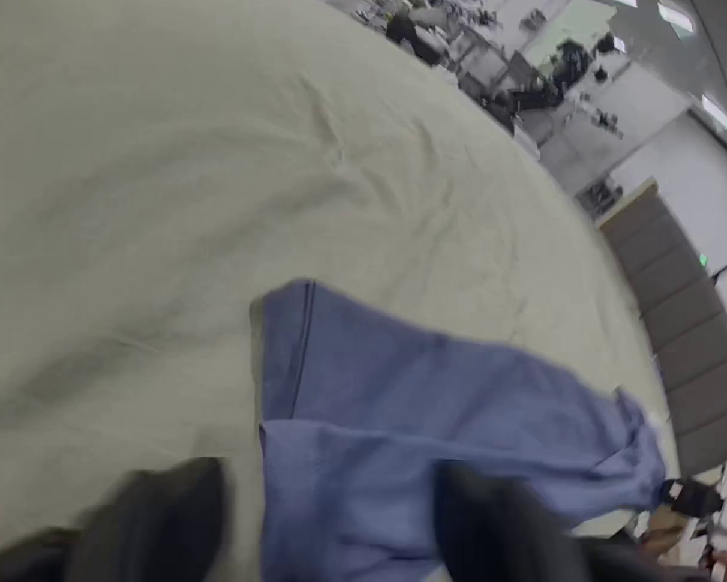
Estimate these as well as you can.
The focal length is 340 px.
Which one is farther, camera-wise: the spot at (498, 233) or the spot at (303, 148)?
The spot at (498, 233)
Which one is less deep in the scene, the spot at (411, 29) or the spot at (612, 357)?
The spot at (612, 357)
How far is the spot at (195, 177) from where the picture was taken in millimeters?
About 178 mm
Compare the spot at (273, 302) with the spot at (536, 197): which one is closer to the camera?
The spot at (273, 302)
